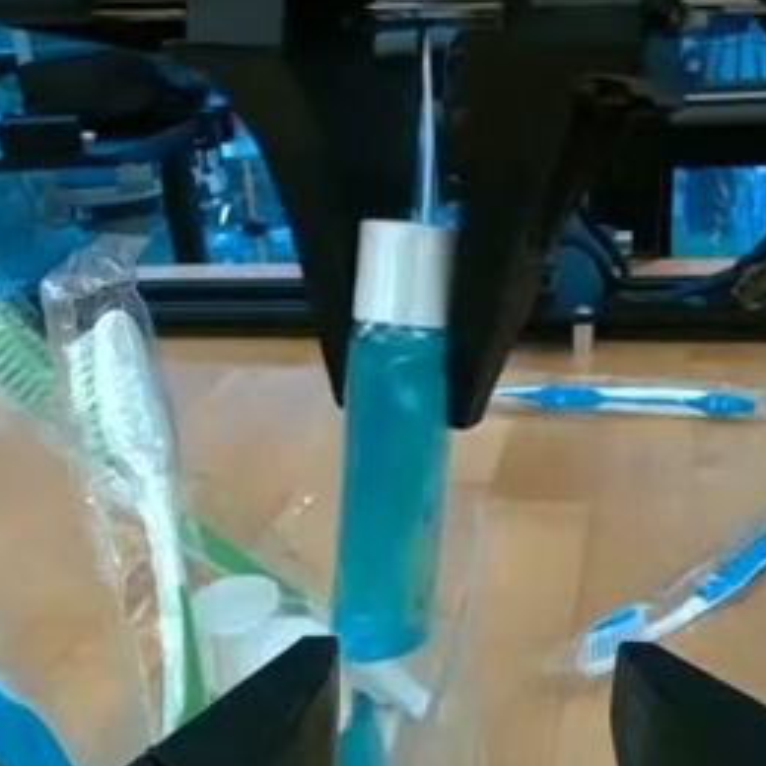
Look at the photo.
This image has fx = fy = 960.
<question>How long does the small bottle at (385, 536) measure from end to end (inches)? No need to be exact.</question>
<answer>3 inches.</answer>
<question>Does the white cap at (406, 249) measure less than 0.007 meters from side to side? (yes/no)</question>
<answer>No.</answer>
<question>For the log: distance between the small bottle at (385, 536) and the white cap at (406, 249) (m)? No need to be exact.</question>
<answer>0.06 meters.</answer>
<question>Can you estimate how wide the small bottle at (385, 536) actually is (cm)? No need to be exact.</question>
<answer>2 centimeters.</answer>
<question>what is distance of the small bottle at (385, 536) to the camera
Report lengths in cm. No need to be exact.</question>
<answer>20 centimeters.</answer>
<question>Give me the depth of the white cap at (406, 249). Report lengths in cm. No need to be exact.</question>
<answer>18 centimeters.</answer>
